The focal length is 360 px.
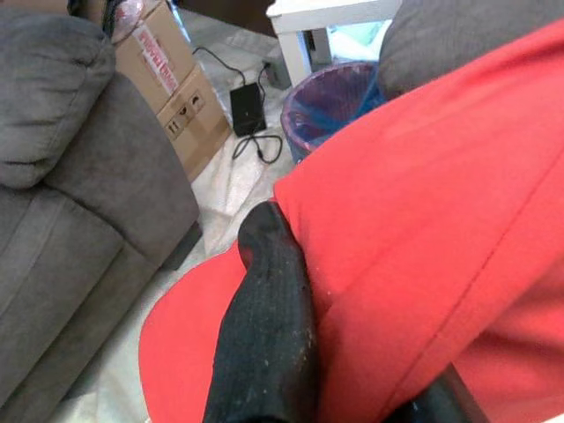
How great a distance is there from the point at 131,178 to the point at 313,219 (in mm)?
639

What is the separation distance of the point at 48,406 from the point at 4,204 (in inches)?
15.87

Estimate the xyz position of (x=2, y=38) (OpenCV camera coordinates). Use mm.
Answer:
(-399, -244, 503)

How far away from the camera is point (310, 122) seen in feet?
2.364

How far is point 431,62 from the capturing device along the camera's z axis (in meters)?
0.294

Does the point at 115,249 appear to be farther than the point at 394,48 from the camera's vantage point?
Yes

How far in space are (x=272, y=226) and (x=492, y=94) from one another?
54mm

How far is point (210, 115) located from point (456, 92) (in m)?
0.969

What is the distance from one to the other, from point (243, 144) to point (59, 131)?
586 mm

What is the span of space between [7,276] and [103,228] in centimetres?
15.1

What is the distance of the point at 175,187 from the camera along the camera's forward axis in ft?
2.442

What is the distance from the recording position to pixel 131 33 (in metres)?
0.745

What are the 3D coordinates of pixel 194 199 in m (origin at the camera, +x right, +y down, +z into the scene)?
(-0.204, -0.025, 0.809)

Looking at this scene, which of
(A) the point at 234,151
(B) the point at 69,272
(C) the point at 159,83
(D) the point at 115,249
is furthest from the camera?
(A) the point at 234,151

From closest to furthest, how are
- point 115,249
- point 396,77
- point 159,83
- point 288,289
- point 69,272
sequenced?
point 288,289 → point 396,77 → point 69,272 → point 115,249 → point 159,83

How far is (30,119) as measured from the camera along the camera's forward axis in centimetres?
47.0

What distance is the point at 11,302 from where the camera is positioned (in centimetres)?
51.6

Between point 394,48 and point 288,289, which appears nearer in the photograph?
point 288,289

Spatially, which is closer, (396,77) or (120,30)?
(396,77)

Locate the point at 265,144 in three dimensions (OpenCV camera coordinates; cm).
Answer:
(-5.4, -18.9, 101.7)

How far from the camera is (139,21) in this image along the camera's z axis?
75.7 centimetres

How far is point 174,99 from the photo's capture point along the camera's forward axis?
874mm

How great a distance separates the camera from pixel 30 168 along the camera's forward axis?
1.601 feet
